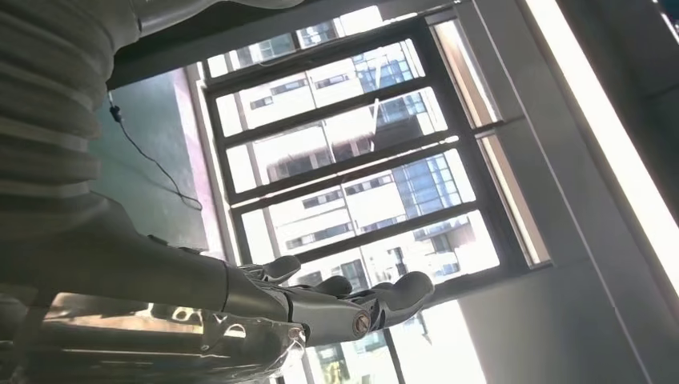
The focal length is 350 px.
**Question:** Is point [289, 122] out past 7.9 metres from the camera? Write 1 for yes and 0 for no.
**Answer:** 0

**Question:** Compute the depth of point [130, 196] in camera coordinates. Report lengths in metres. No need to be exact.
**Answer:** Looking through the camera, point [130, 196] is about 0.6 metres away.

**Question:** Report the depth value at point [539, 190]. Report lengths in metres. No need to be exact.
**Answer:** From where the picture was taken, point [539, 190] is about 2.9 metres away.

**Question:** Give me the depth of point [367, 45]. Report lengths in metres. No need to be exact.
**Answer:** Point [367, 45] sits 3.4 metres from the camera.

